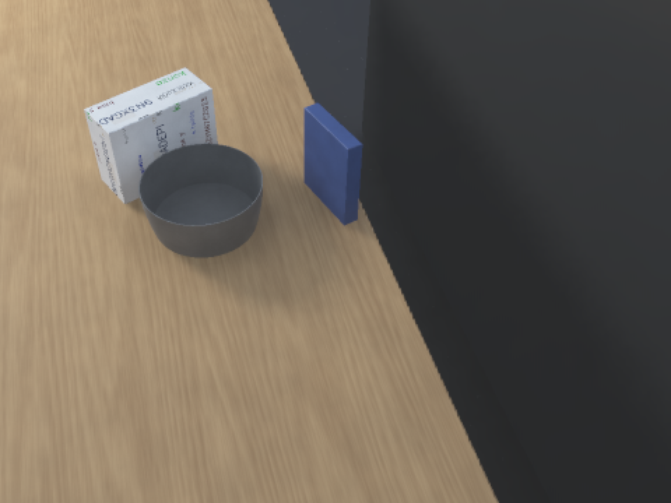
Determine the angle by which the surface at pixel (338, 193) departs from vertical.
approx. 0°
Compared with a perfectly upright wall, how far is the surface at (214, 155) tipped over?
approx. 6°
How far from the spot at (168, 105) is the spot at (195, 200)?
approx. 106 millimetres
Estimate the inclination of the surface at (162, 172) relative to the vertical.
approx. 7°
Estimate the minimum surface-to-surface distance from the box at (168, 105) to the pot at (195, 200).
approx. 12 millimetres
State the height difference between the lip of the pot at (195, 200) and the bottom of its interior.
approx. 49 millimetres
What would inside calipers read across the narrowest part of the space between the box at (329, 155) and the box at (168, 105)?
approx. 106 millimetres
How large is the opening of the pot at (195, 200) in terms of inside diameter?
approx. 123 millimetres
